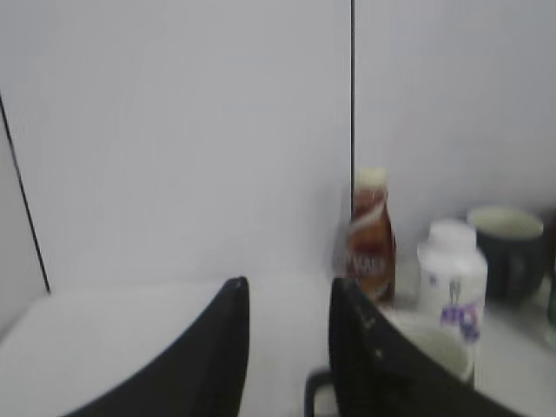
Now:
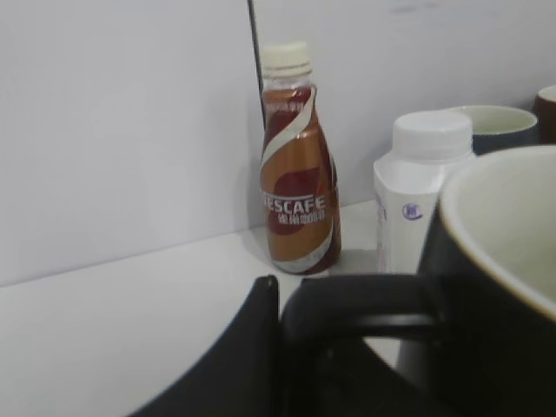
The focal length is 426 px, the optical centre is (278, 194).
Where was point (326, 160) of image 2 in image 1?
[389, 236]
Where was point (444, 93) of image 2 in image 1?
[484, 193]
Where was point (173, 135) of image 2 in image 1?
[293, 203]
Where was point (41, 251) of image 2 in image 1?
[203, 264]
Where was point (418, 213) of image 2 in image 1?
[436, 283]
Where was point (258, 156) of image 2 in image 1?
[346, 224]
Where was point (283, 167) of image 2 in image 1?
[361, 237]
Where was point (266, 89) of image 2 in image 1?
[356, 192]
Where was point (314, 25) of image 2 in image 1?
[393, 144]
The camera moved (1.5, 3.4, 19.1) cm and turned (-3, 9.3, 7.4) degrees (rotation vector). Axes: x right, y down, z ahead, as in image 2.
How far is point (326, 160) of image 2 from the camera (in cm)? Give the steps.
Same point in image 1: (389, 236)
Lens distortion: small
Corrected for the turn = (389, 236) rotated by (3, -9.3, -7.4) degrees = (320, 203)
Shift in y = 203 - 160 = 43 px
Pixels from centre = 203 - 194 = 9 px
Depth = (focal length · move down - pixels from centre · move ahead) / shift = (426 · 3.4 - 9 · 19.1) / 43 = (1448.4 - 171.9) / 43 = 1276.5 / 43 = 29.7 cm
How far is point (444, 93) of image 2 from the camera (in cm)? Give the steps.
Same point in image 1: (484, 193)
Lens distortion: small
Corrected for the turn = (484, 193) rotated by (3, -9.3, -7.4) degrees = (402, 151)
Shift in y = 151 - 93 = 58 px
Pixels from centre = 151 - 194 = -43 px
Depth = (focal length · move down - pixels from centre · move ahead) / shift = (426 · 3.4 - (-43) · 19.1) / 58 = (1448.4 - (-821.3)) / 58 = 2269.7 / 58 = 39.1 cm
